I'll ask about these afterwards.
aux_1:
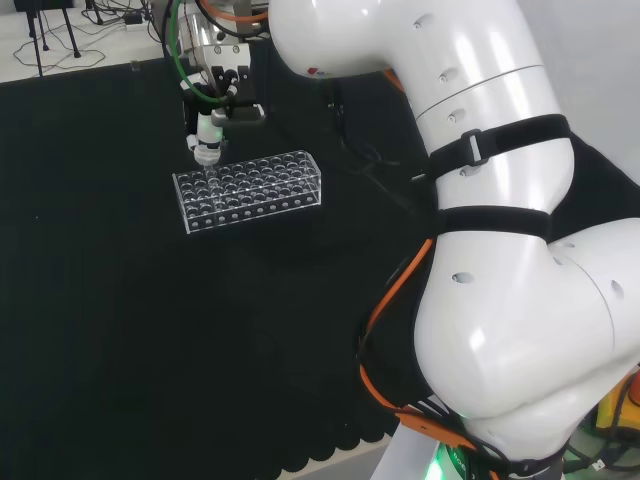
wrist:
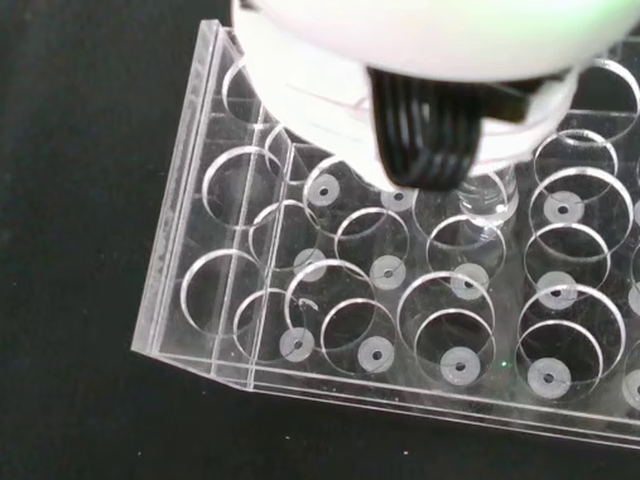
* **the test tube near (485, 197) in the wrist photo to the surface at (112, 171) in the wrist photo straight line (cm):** 12.2
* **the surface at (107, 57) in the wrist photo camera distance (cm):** 27.2
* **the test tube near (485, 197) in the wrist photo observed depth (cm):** 22.7
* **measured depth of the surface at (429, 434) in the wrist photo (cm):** 21.6
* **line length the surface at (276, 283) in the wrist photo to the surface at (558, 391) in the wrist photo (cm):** 8.6
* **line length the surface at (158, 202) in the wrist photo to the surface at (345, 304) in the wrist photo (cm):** 7.3
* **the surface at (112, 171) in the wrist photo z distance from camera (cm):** 25.9
